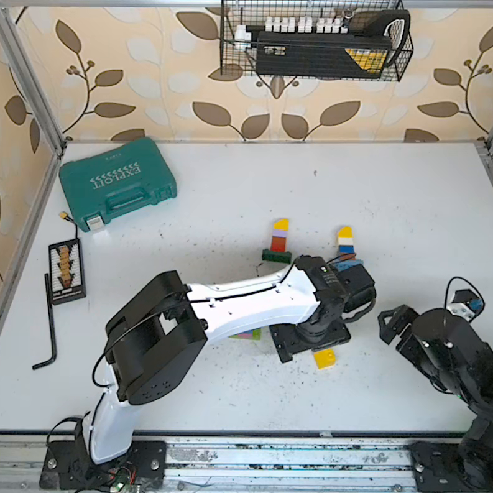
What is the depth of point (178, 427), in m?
0.80
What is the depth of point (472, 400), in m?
0.56
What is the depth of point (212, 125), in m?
1.22
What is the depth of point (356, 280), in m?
0.68
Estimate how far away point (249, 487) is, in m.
0.74
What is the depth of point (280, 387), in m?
0.84
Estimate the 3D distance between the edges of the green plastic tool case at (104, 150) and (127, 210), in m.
0.17
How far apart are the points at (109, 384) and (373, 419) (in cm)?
50.4
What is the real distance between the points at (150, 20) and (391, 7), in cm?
50.5
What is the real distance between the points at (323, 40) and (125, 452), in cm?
74.5
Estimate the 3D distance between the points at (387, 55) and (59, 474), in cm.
91.5
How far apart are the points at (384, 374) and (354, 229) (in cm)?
33.1
